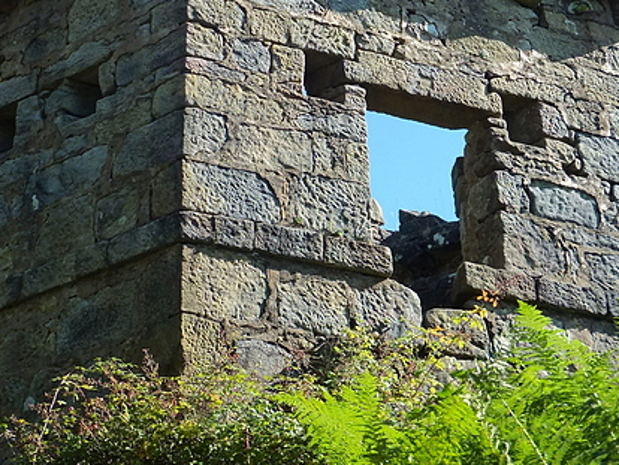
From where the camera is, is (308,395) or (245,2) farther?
(245,2)

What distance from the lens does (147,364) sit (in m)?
6.31

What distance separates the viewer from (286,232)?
6969mm

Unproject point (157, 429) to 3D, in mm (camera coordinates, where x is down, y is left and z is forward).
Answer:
(756, 582, 5706)

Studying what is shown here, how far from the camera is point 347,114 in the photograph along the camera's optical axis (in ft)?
24.5

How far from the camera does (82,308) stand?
706 cm

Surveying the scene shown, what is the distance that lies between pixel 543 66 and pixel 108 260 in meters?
2.83

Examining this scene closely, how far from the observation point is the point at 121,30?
7619mm

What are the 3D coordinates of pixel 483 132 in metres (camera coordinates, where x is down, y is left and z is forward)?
(-0.54, -0.93, 7.94)

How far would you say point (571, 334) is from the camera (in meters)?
7.58

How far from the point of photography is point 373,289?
7.12 m

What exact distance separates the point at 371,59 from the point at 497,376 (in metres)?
3.66

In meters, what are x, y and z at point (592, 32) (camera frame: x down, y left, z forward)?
(-1.17, -1.65, 8.64)

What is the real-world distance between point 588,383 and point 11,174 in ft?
15.4

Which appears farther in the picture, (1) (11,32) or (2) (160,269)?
(1) (11,32)

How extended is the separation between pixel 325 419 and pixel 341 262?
276 centimetres

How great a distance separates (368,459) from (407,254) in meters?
4.63

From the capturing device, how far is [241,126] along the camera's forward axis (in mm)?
7192

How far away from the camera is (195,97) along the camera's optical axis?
23.4ft

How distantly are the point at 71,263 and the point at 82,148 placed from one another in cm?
65
